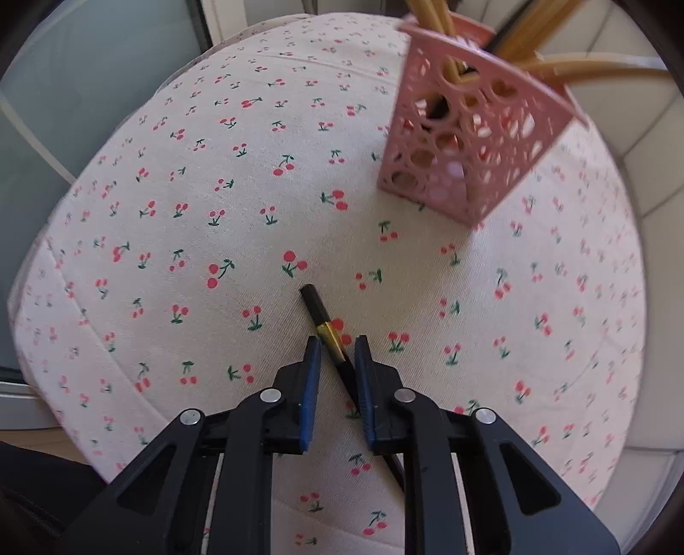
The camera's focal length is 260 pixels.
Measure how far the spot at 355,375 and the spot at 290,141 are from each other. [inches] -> around 6.0in
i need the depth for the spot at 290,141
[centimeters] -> around 16.0cm
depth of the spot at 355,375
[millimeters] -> around 118mm
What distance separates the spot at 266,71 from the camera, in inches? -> around 7.5in
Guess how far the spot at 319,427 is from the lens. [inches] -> around 4.4in
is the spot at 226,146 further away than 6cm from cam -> yes
